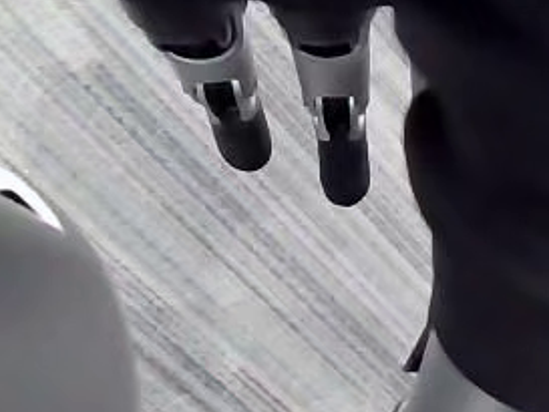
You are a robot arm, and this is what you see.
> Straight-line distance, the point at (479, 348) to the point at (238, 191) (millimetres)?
Best guess: 549 millimeters.
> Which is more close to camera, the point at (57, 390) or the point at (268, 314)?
The point at (57, 390) sits closer.
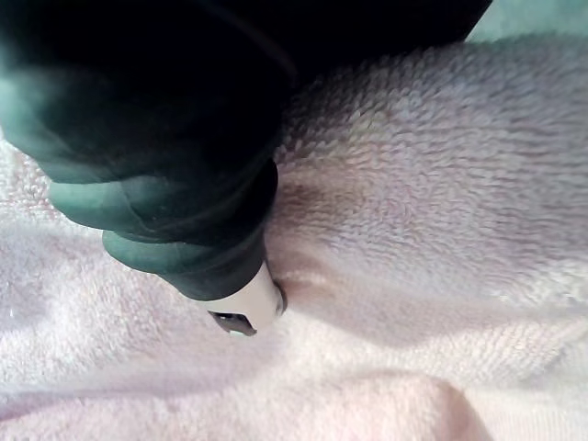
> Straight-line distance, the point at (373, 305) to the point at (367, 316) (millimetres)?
Best guess: 8 millimeters.
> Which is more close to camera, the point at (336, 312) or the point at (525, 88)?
The point at (525, 88) sits closer.
